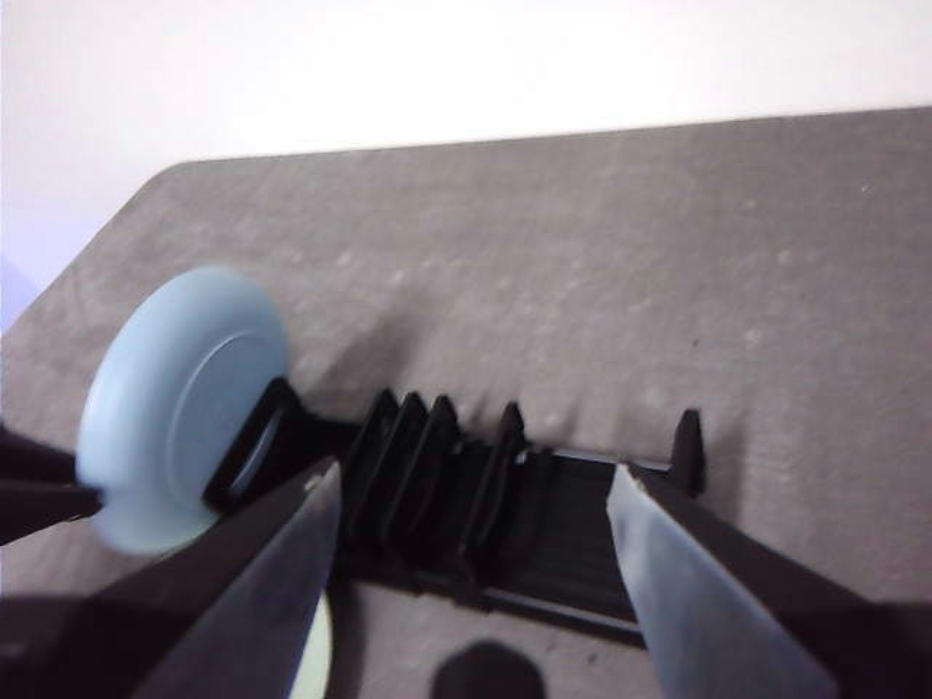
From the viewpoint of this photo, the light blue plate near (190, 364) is 39.3 centimetres away.
